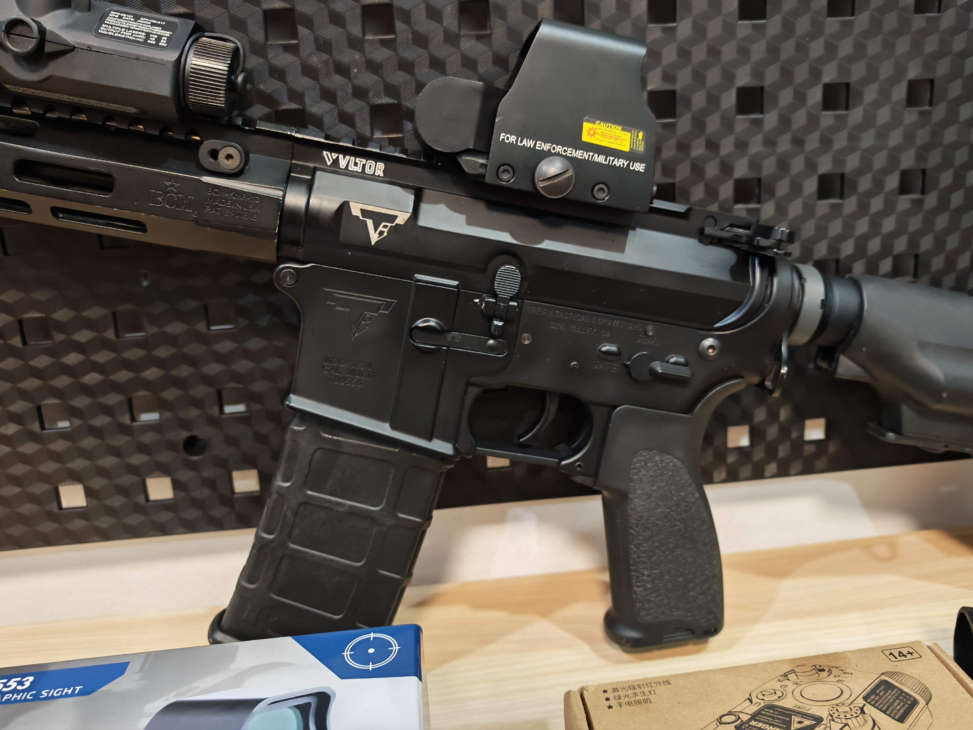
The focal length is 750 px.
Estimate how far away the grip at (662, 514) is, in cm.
32.6
